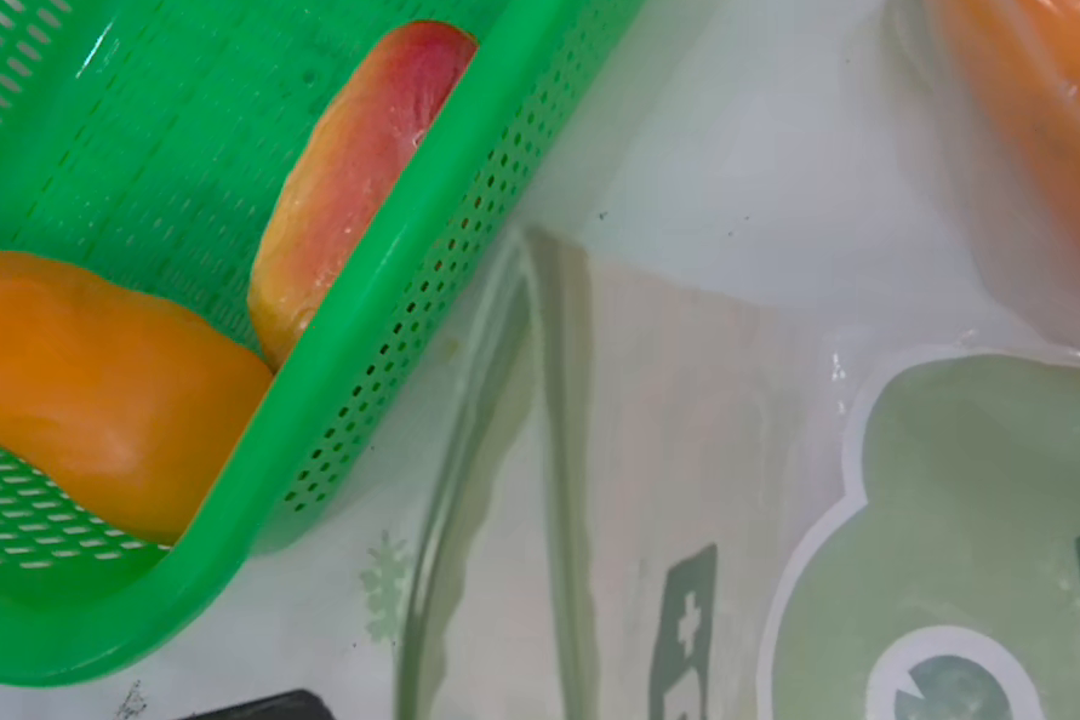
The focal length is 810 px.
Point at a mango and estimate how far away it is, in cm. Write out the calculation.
Position in the image: (376, 121)
Endpoints: (252, 322), (437, 23)
Size in the image = √((437 - 252)² + (322 - 23)²) = 352 px
Physical size ≈ 10.5 cm
Distance = focal length × physical size / size in the image = 810 × 10.5 / 352 = 24.2 cm
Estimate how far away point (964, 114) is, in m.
0.263
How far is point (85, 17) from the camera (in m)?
0.320
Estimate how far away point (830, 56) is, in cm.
27.4
